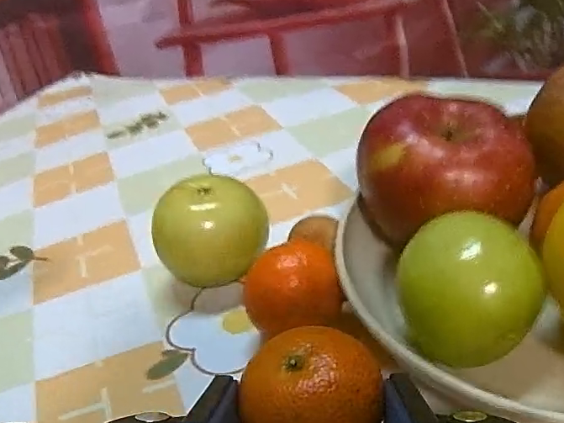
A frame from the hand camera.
> Would the green apple at pixel <468, 278> have a smaller row number than the red apple at pixel <431, 157> in an image array where row 0 is the top?
no
> Does moving the green apple at pixel <468, 278> to the image centre require decreasing its x-coordinate?
yes
> If you scatter-plot the objects' pixel coordinates on matplotlib's default y-up axes without inverting them, which of the red apple at pixel <431, 157> or the green apple at pixel <468, 278> is plotted lower?
the red apple
